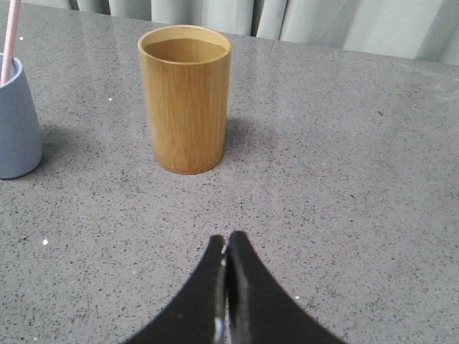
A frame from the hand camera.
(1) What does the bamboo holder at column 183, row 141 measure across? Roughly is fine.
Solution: about 8 centimeters
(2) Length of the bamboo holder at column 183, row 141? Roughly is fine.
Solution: about 15 centimeters
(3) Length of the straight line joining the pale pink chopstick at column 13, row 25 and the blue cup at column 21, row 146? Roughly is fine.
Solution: about 11 centimeters
